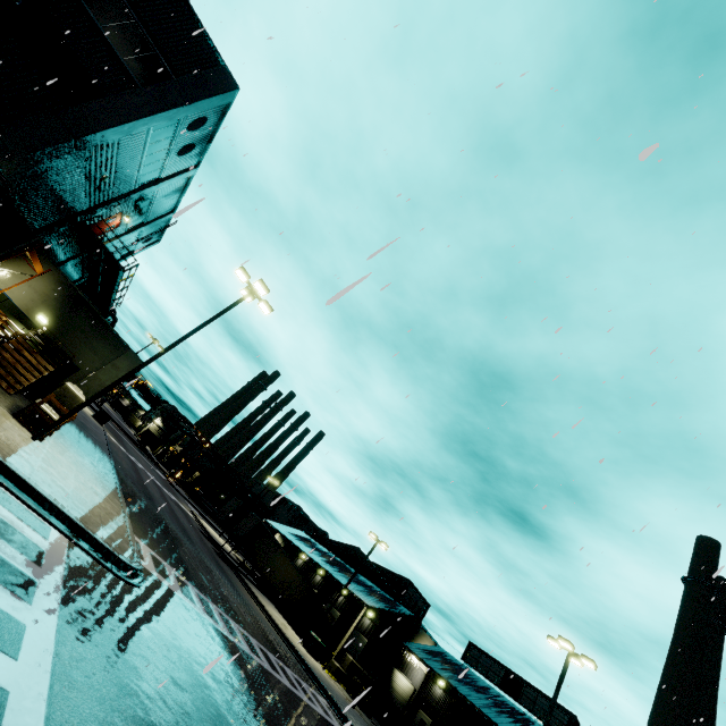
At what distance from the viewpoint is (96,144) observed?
1425 centimetres

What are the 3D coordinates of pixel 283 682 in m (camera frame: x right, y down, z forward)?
(-3.35, 13.37, 15.20)

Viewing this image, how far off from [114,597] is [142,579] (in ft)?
8.75

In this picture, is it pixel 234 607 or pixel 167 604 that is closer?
pixel 167 604

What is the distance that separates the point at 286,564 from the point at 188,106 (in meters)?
37.5

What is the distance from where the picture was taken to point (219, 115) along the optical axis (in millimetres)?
18656

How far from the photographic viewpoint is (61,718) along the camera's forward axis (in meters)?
4.53

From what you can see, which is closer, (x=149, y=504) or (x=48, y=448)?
(x=48, y=448)

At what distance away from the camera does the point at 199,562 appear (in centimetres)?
2200

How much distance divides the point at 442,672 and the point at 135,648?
33666 mm

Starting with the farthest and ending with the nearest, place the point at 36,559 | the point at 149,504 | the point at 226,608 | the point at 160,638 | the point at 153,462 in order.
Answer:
the point at 153,462 > the point at 149,504 > the point at 226,608 > the point at 160,638 > the point at 36,559

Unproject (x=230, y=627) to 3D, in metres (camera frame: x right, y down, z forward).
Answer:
(-5.59, 11.21, 15.36)

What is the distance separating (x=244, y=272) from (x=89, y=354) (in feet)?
35.2

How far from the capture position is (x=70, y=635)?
19.7 ft

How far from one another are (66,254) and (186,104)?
628 inches

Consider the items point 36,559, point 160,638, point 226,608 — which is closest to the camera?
point 36,559

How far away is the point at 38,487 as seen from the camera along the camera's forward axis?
29.9 ft

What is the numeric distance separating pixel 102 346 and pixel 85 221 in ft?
24.5

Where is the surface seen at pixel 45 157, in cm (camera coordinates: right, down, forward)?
(-1144, -743, 1310)

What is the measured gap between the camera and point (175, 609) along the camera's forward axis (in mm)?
11375

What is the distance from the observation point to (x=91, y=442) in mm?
22578

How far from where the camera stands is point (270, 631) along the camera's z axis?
76.0 ft

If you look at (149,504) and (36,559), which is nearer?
(36,559)
